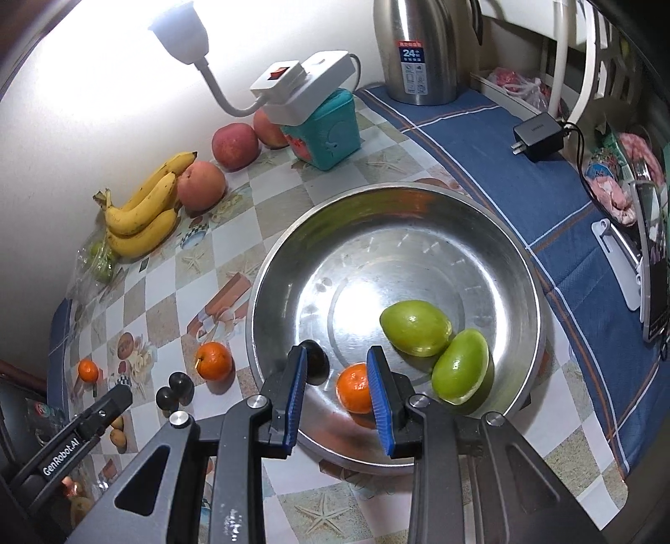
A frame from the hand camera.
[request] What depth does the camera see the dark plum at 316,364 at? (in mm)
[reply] 190 mm.
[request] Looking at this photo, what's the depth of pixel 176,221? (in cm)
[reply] 32.7 cm.
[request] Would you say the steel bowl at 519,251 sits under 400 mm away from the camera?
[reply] Yes.
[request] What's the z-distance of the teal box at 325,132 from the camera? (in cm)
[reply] 24.4 cm.
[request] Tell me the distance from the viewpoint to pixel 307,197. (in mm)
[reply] 280 mm.
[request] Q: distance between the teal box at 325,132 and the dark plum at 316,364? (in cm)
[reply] 23.5 cm.
